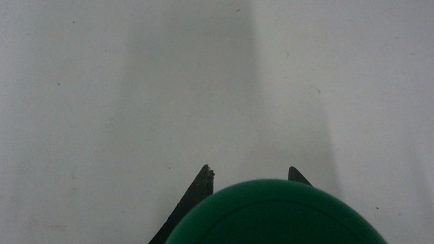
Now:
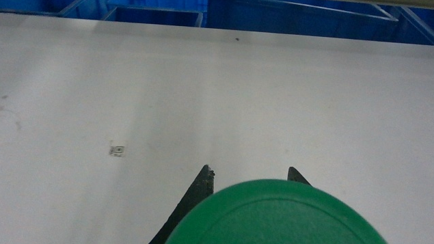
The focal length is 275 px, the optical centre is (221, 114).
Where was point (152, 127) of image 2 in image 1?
out of view
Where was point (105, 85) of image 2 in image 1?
out of view
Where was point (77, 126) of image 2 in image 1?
out of view
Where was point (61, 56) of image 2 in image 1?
out of view
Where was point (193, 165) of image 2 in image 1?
[37, 59]
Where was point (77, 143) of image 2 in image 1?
out of view
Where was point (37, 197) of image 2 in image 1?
out of view
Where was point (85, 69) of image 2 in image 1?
out of view
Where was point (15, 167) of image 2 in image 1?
out of view
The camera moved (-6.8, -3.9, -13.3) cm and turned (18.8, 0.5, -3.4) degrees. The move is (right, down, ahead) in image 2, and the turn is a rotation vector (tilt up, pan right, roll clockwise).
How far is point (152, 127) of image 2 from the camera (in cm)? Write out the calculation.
In image 1: out of view, so can't triangulate
Estimated depth ≈ 30.7 cm
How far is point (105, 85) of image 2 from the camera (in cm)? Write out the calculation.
In image 1: out of view, so can't triangulate
Estimated depth ≈ 34.6 cm
